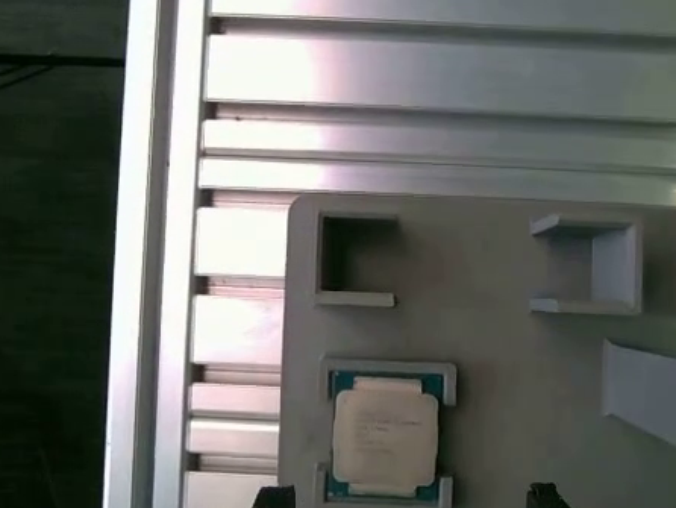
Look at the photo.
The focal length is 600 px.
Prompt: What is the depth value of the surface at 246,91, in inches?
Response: 11.0 inches.

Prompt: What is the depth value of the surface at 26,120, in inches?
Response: 46.6 inches.

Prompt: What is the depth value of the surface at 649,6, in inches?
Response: 10.6 inches.

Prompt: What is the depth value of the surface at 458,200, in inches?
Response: 10.5 inches.

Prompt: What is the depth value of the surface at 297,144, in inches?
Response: 11.0 inches.

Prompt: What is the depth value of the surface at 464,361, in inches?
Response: 10.3 inches.

